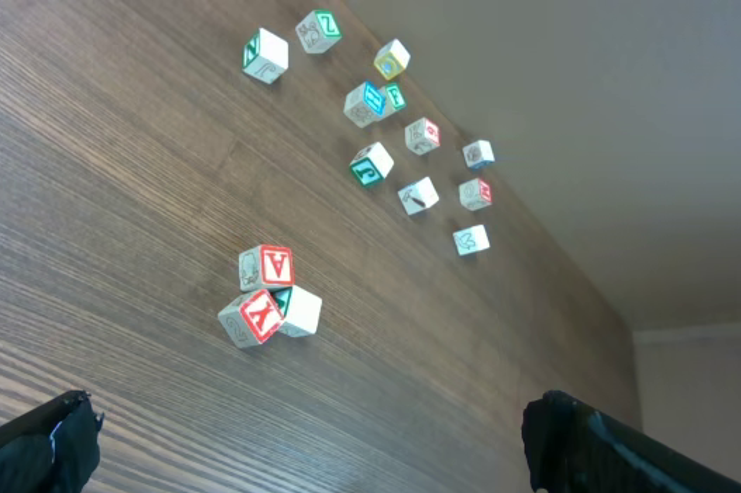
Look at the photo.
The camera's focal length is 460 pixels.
How broad is the cube located at (266, 51)? No need to be exact.
Answer:
Something like 4 cm.
